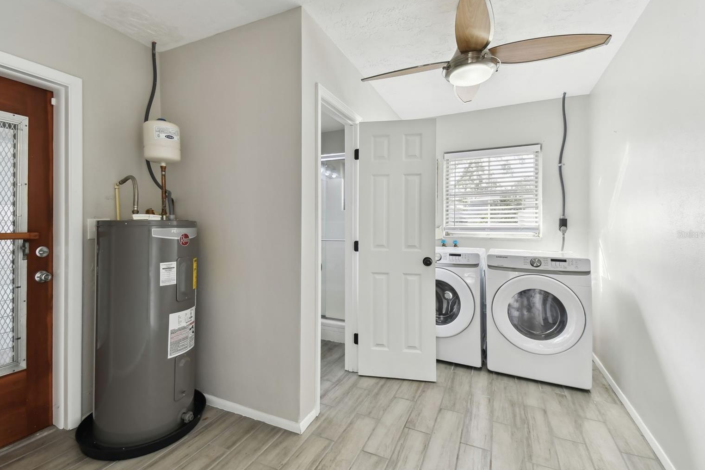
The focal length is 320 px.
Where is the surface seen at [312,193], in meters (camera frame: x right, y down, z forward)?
(-0.25, -0.26, 1.97)

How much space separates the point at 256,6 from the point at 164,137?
3.14ft

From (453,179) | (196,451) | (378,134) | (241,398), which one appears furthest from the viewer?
(453,179)

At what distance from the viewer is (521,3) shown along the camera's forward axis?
1843mm

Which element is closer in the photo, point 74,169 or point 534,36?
point 74,169

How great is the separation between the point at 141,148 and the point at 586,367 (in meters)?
3.50

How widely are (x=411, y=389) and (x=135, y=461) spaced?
1.73m

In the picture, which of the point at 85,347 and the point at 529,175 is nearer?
the point at 85,347

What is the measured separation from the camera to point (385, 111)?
10.9 ft

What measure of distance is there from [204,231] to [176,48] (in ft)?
4.35

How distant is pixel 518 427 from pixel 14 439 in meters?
2.83

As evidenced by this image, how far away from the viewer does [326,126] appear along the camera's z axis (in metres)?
3.55

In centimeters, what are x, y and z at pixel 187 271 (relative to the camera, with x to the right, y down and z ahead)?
(-99, 22, 190)

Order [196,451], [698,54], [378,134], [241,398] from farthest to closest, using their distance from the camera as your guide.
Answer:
[378,134]
[241,398]
[196,451]
[698,54]

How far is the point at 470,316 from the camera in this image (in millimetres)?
2707

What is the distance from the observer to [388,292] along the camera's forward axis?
2.59 metres

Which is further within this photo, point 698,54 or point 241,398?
point 241,398

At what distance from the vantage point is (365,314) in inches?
103

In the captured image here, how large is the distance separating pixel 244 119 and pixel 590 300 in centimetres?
272

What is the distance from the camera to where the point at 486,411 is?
6.88ft

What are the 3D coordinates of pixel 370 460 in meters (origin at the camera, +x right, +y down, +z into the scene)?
(0.09, 1.16, 1.66)

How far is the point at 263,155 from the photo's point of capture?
196 centimetres

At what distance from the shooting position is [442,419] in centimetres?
202
